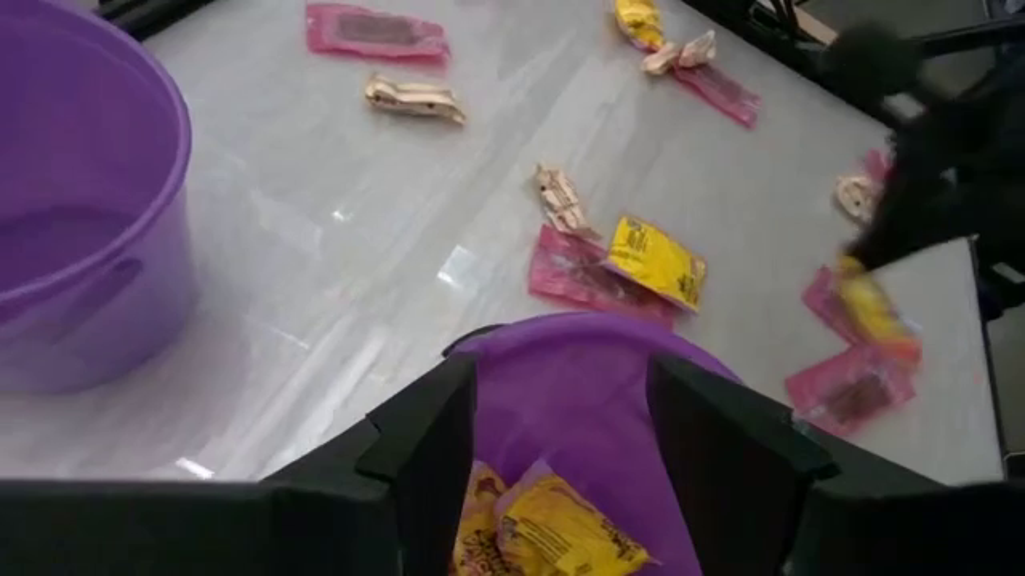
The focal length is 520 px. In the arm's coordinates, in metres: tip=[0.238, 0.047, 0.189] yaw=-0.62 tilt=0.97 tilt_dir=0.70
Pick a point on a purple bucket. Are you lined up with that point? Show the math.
Purple bucket: pixel (98, 279)
Spot straight below the gripper: (411, 525)
Gap right in the picture ≈ -0.125 m
Gap up in the picture ≈ 0.052 m
Picture right, in the arm's axes = (cos(yaw), sin(yaw)) = (cos(-0.62), sin(-0.62)) = (0.814, -0.581)
Picture up, in the arm's axes = (-sin(yaw), cos(yaw)) = (0.581, 0.814)
Move = gap right * picture right + gap up * picture up = -0.125 * (0.814, -0.581) + 0.052 * (0.581, 0.814) = (-0.072, 0.115) m
Goal = tip + move = (0.238, 0.047) + (-0.072, 0.115) = (0.166, 0.162) m
Length of the move = sqrt((-0.072)^2 + 0.115^2) = 0.136 m
Lined up (within 0.02 m)? 0.136 >= 0.02, so no
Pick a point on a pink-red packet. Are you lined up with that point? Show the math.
Pink-red packet: pixel (852, 386)
Spot straight below the gripper: (411, 525)
Gap right in the picture ≈ 0.334 m
Gap up in the picture ≈ 0.114 m
Picture right, in the arm's axes = (cos(yaw), sin(yaw)) = (cos(-0.62), sin(-0.62)) = (0.814, -0.581)
Picture up, in the arm's axes = (-sin(yaw), cos(yaw)) = (0.581, 0.814)
Move = gap right * picture right + gap up * picture up = 0.334 * (0.814, -0.581) + 0.114 * (0.581, 0.814) = (0.338, -0.101) m
Goal = tip + move = (0.238, 0.047) + (0.338, -0.101) = (0.576, -0.054) m
Length of the move = sqrt(0.338^2 + (-0.101)^2) = 0.353 m
Lined up (within 0.02 m)? 0.353 >= 0.02, so no
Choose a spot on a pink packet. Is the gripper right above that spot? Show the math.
Pink packet: pixel (570, 279)
Spot straight below the gripper: (411, 525)
Gap right in the picture ≈ 0.092 m
Gap up in the picture ≈ 0.163 m
Picture right, in the arm's axes = (cos(yaw), sin(yaw)) = (cos(-0.62), sin(-0.62)) = (0.814, -0.581)
Picture up, in the arm's axes = (-sin(yaw), cos(yaw)) = (0.581, 0.814)
Move = gap right * picture right + gap up * picture up = 0.092 * (0.814, -0.581) + 0.163 * (0.581, 0.814) = (0.170, 0.079) m
Goal = tip + move = (0.238, 0.047) + (0.170, 0.079) = (0.408, 0.126) m
Length of the move = sqrt(0.170^2 + 0.079^2) = 0.187 m
Lined up (within 0.02 m)? 0.187 >= 0.02, so no
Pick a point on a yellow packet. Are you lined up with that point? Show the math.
Yellow packet: pixel (649, 258)
Spot straight below the gripper: (411, 525)
Gap right in the picture ≈ 0.154 m
Gap up in the picture ≈ 0.189 m
Picture right, in the arm's axes = (cos(yaw), sin(yaw)) = (cos(-0.62), sin(-0.62)) = (0.814, -0.581)
Picture up, in the arm's axes = (-sin(yaw), cos(yaw)) = (0.581, 0.814)
Move = gap right * picture right + gap up * picture up = 0.154 * (0.814, -0.581) + 0.189 * (0.581, 0.814) = (0.235, 0.064) m
Goal = tip + move = (0.238, 0.047) + (0.235, 0.064) = (0.473, 0.111) m
Length of the move = sqrt(0.235^2 + 0.064^2) = 0.244 m
Lined up (within 0.02 m)? 0.244 >= 0.02, so no
